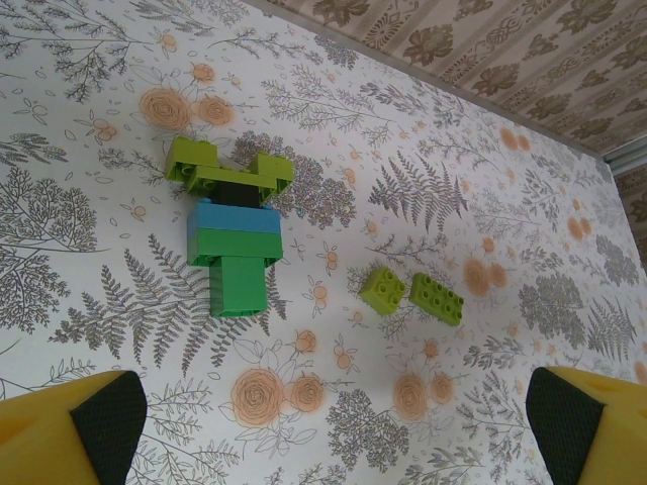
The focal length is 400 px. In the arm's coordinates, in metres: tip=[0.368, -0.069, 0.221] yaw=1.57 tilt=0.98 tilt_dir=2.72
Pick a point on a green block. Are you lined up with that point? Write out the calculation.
Green block: pixel (230, 234)
Where the gripper would land, going straight down: (169, 404)
Offset right in the picture ~ 0.020 m
Offset up in the picture ~ 0.112 m
Picture right, in the arm's axes = (cos(yaw), sin(yaw)) = (cos(1.57), sin(1.57)) = (0.001, 1.000)
Picture up, in the arm's axes = (-sin(yaw), cos(yaw)) = (-1.000, 0.001)
Move = offset right * picture right + offset up * picture up = 0.020 * (0.001, 1.000) + 0.112 * (-1.000, 0.001) = (-0.112, 0.020) m
Goal = tip + move = (0.368, -0.069) + (-0.112, 0.020) = (0.256, -0.049) m
Distance to move = sqrt((-0.112)**2 + 0.020**2) = 0.114 m
Lined up (within 0.02 m)? 0.114 >= 0.02, so no
